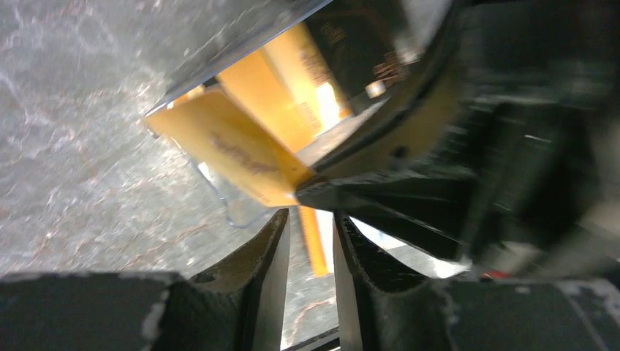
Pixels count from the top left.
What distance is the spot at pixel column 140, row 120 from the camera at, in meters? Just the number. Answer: 0.229
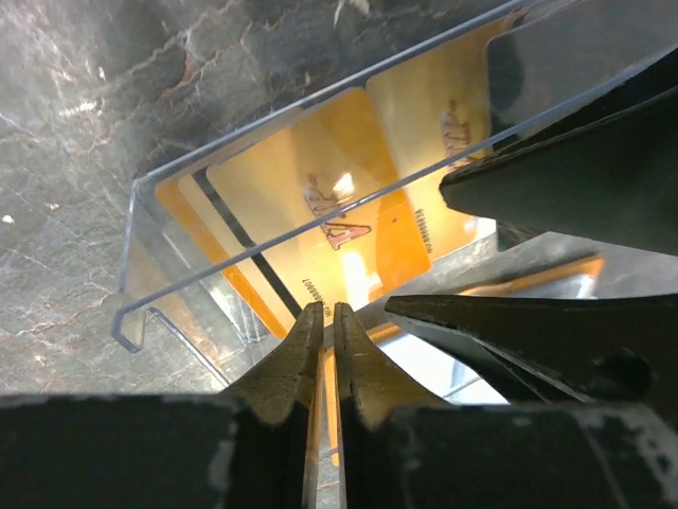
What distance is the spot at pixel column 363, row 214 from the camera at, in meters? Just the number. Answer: 0.172
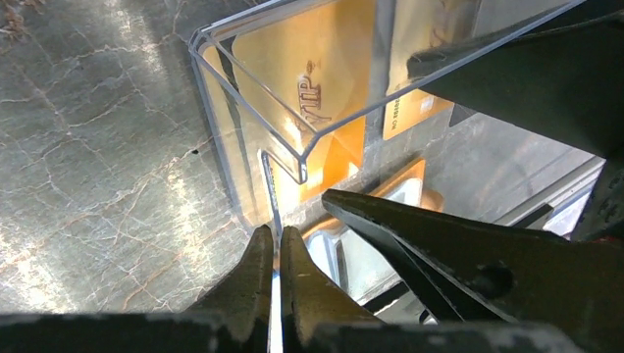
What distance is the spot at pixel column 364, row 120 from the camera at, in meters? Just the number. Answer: 0.200
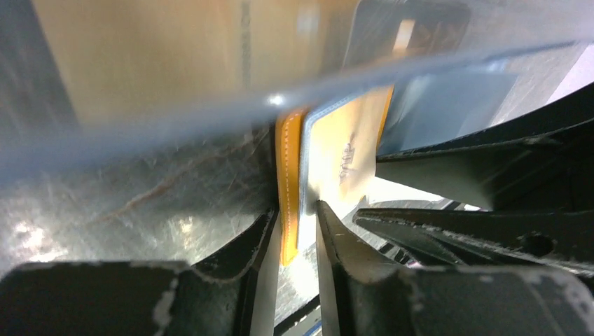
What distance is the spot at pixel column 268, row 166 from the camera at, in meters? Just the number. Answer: 0.130
